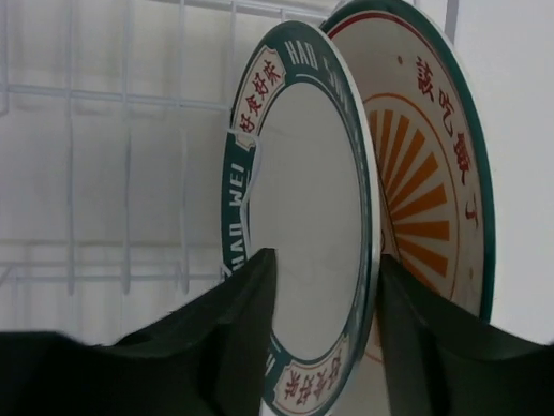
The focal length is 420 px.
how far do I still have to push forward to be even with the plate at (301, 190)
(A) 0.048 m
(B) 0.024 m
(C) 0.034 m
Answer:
(A)
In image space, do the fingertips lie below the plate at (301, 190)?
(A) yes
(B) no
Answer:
(A)
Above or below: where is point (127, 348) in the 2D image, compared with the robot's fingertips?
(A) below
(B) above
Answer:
(A)
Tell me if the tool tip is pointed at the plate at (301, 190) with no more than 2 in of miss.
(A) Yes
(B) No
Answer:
(A)
